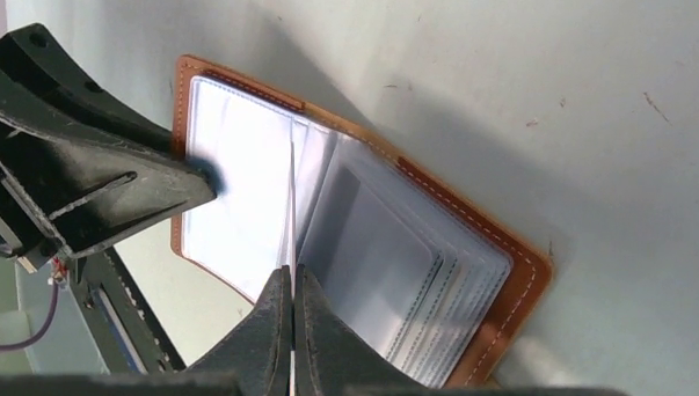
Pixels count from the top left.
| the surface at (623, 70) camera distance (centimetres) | 11.7 |
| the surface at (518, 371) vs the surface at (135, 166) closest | surface at (518, 371) |
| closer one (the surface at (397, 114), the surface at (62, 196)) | surface at (397, 114) |
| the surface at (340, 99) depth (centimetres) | 18.2 |
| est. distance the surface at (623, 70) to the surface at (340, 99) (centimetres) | 9.1 |
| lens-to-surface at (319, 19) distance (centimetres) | 18.5 |
